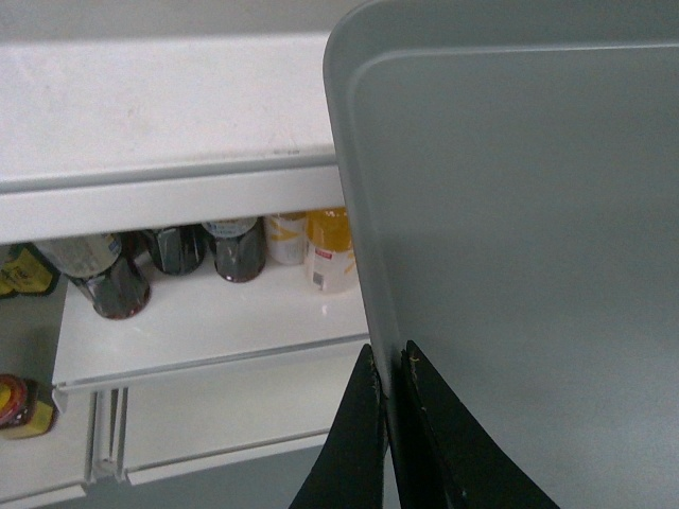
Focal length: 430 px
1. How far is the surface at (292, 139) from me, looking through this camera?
roughly 26.0 centimeters
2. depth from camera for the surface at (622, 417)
roughly 10.3 centimeters
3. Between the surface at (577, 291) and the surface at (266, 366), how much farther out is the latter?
roughly 39.9 centimeters
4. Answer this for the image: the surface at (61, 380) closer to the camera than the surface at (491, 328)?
no
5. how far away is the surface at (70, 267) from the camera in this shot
roughly 40.6 centimeters
